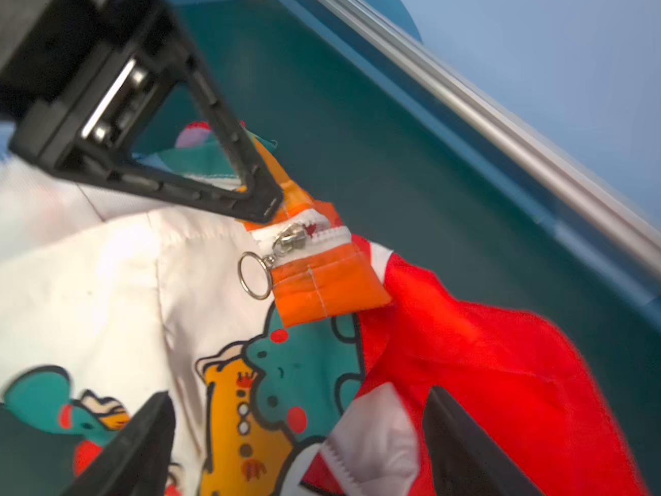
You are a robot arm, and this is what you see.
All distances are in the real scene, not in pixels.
| the spot at pixel (537, 42) / the spot at pixel (361, 288) distance | 41.1 cm. |
| the spot at pixel (464, 419) z distance from camera | 8.4 cm. |
| distance between the spot at pixel (1, 429) and the spot at pixel (194, 196) | 20.1 cm. |
